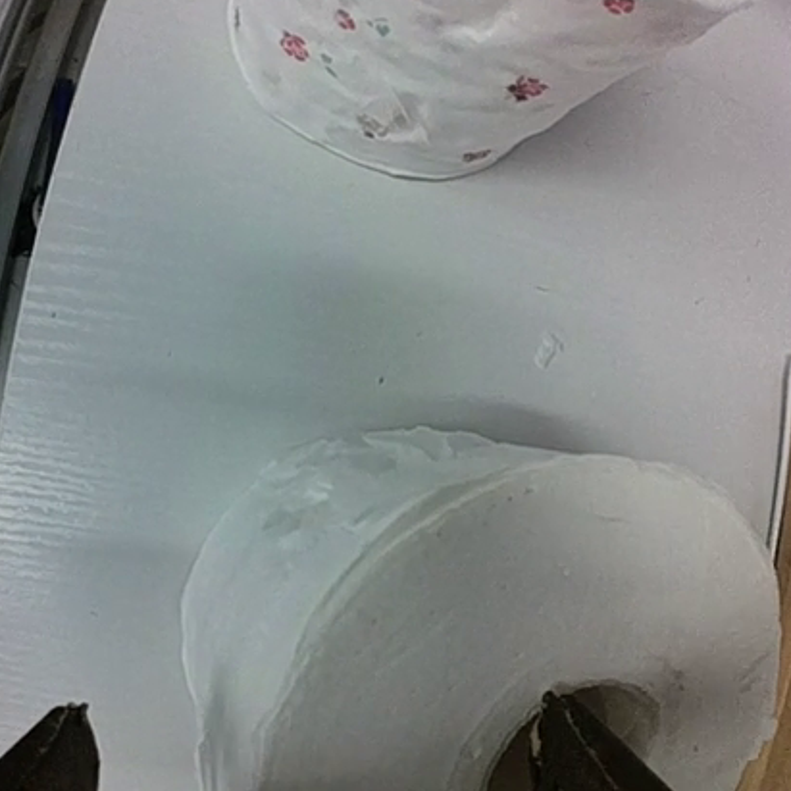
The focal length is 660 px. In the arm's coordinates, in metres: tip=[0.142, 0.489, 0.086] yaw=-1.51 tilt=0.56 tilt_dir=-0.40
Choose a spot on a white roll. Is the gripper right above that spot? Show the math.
White roll: at (389, 603)
Where the gripper would land: (309, 745)
Offset right in the picture ~ 0.008 m
Offset up in the picture ~ 0.026 m
Picture right, in the arm's axes = (cos(yaw), sin(yaw)) = (cos(-1.51), sin(-1.51)) = (0.061, -0.998)
Picture up, in the arm's axes = (-sin(yaw), cos(yaw)) = (0.998, 0.061)
Move = offset right * picture right + offset up * picture up = 0.008 * (0.061, -0.998) + 0.026 * (0.998, 0.061) = (0.026, -0.006) m
New position = tip + move = (0.142, 0.489) + (0.026, -0.006) = (0.168, 0.483) m
Length of the move = sqrt(0.026**2 + (-0.006)**2) = 0.027 m
Lined up (within 0.02 m)? 0.027 >= 0.02, so no
